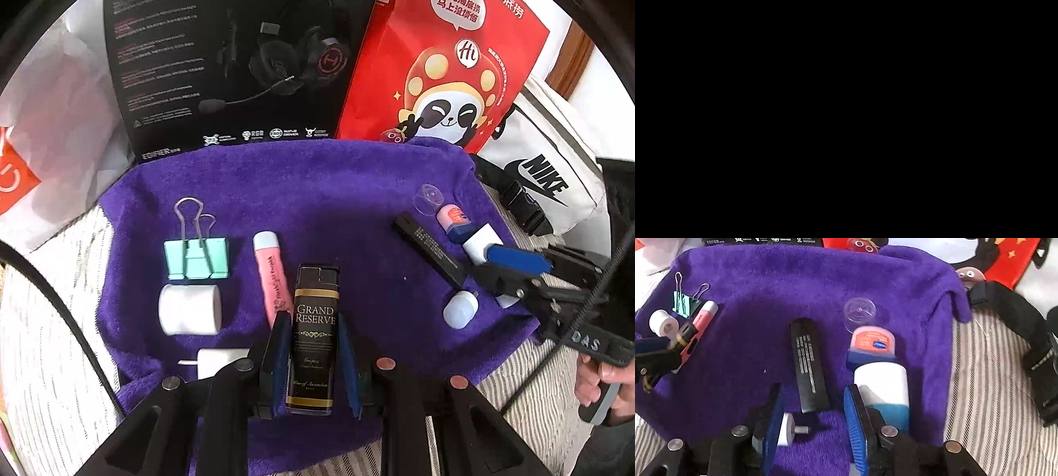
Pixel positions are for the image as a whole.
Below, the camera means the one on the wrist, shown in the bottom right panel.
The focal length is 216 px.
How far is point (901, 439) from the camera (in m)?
0.071
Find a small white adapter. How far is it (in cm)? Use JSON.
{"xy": [789, 428], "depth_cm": 13.0}
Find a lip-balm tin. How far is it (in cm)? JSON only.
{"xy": [872, 340], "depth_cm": 15.1}
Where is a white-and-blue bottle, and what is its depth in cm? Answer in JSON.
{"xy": [881, 384], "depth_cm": 11.9}
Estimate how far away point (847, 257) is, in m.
0.187
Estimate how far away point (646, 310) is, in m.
0.215
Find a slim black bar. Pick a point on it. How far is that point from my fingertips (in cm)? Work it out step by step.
Where the fingertips would meet: at (816, 394), depth ≈ 12.9 cm
Slim black bar: at (808, 363), depth ≈ 15.9 cm
Ahead = object depth − fingertip depth = 15.9 − 12.9 = 3.0 cm
Right of the fingertips ≈ -0.6 cm
Down from the fingertips ≈ -1.5 cm
Straight-line distance = √(ahead² + right² + down²) = √(3.0² + (-0.6)² + (-1.5)²) = 3.4 cm
